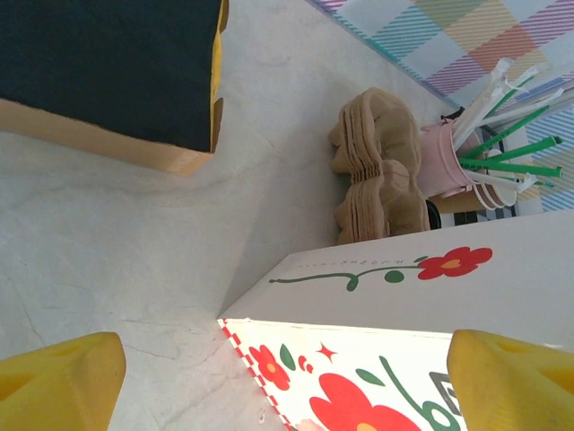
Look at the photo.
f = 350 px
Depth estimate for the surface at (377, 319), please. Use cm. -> 18.5 centimeters.
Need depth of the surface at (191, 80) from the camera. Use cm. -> 31.5 centimeters.
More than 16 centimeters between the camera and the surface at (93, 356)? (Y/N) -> N.
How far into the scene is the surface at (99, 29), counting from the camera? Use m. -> 0.272 meters.
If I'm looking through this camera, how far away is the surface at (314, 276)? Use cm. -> 28.4 centimeters.
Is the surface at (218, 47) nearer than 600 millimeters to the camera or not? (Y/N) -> Y.
